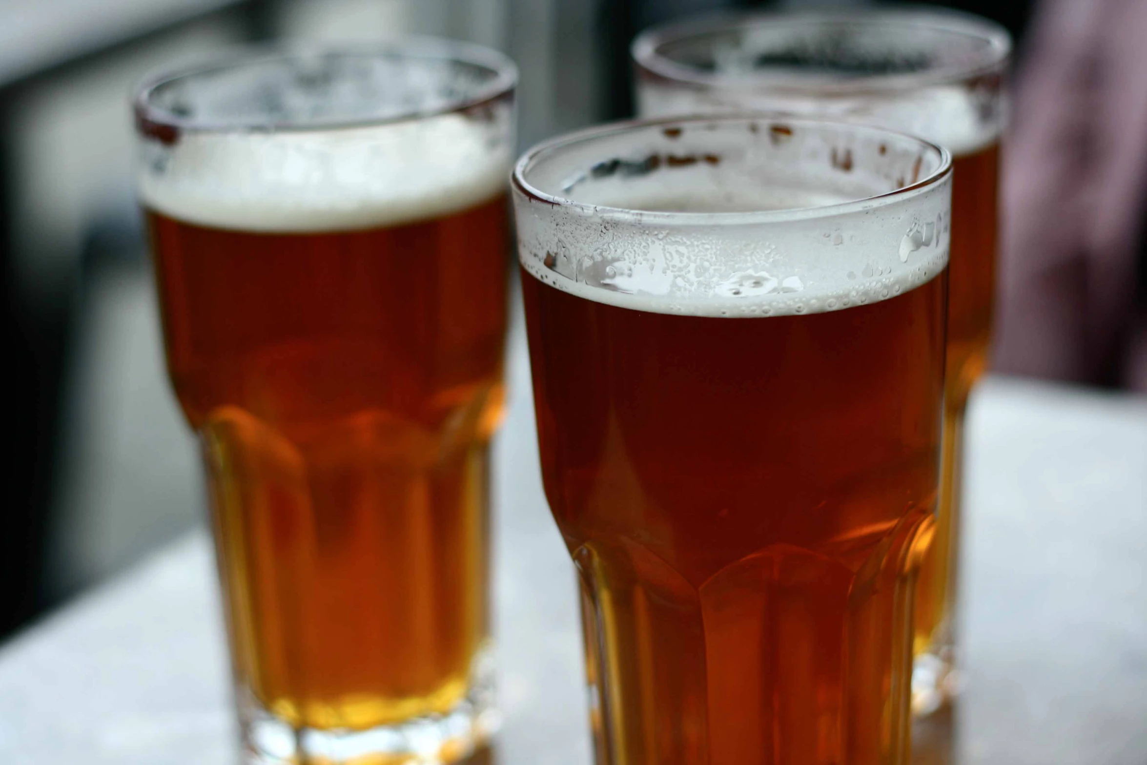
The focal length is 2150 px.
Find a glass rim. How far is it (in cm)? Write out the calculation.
Location: (720, 218)
Endpoints: (510, 173), (951, 170)
Apparent span = √((951 − 510)² + (173 − 170)²) = 441 px
Physical span ≈ 8.8 cm
Distance = focal length × physical span ÷ apparent span = 2150 × 8.8 ÷ 441 = 42.9 cm
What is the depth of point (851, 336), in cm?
42.8
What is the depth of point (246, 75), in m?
0.552
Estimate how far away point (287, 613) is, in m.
0.547
